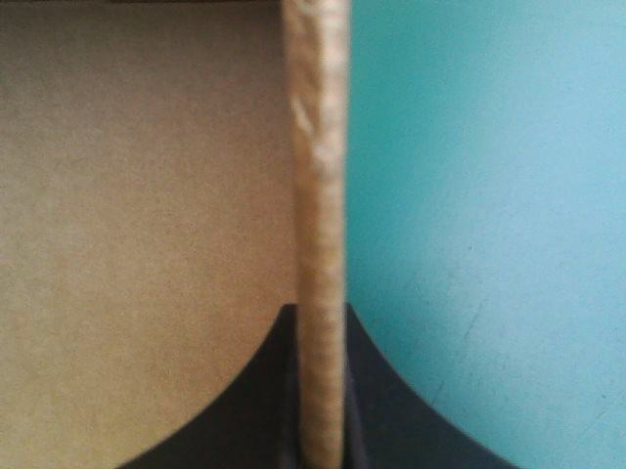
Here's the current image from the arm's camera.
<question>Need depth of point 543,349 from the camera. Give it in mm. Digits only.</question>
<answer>294</answer>
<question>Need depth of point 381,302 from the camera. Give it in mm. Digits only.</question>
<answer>333</answer>
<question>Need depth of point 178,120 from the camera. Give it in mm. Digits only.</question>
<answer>162</answer>
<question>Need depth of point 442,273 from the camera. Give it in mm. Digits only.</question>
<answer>328</answer>
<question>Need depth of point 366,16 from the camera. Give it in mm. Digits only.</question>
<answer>427</answer>
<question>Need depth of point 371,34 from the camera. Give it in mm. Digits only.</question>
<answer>418</answer>
